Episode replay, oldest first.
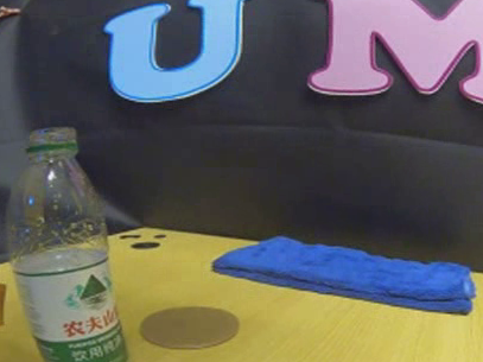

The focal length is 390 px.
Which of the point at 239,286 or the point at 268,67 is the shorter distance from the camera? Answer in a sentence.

Comparing how far the point at 239,286 and the point at 268,67 are from the camera, the nearer is the point at 239,286.

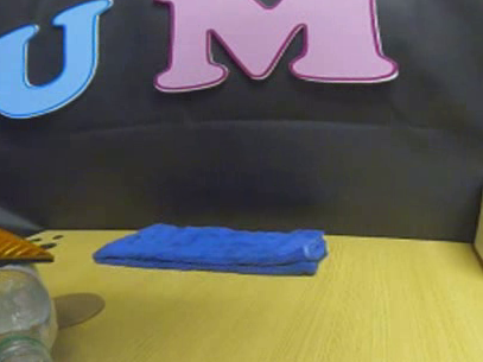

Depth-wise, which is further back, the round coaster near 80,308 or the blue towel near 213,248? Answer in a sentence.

Checking the round coaster near 80,308 against the blue towel near 213,248, the farther from the camera turns out to be the blue towel.

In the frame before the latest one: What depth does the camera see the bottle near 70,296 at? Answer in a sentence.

From where the picture was taken, the bottle near 70,296 is about 8.3in away.

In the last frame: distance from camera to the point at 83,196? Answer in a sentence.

The range from the camera to the point at 83,196 is 29.3in.

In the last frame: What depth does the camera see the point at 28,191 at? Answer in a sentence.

Relative to the camera, the point at 28,191 sits at a depth of 30.5in.

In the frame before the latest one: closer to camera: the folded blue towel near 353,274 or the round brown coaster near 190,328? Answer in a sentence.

When the folded blue towel near 353,274 and the round brown coaster near 190,328 are compared by distance to the camera, the closer is the round brown coaster.

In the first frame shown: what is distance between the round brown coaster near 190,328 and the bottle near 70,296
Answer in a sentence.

Going straight from the round brown coaster near 190,328 to the bottle near 70,296 covers 7.3in.

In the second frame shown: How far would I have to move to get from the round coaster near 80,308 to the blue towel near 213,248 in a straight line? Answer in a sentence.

The real-world distance between the round coaster near 80,308 and the blue towel near 213,248 is approximately 8.9in.

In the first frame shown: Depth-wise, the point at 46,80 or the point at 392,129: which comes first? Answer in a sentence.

From the camera's viewpoint, the closer of the point at 46,80 and the point at 392,129 is the point at 392,129.

